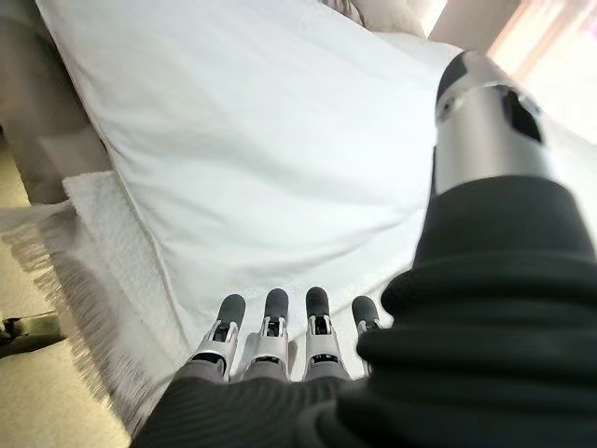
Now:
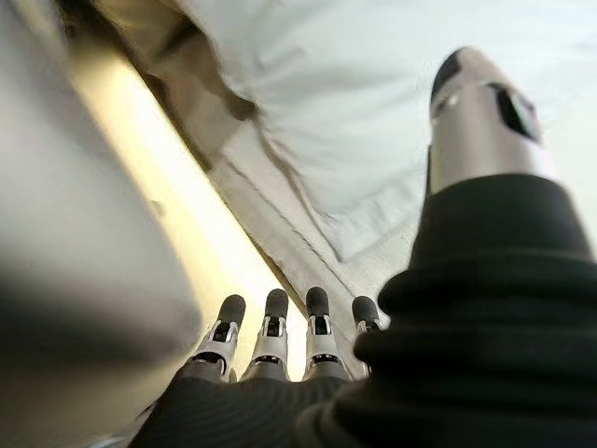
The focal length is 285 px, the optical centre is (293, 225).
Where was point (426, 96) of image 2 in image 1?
[312, 221]
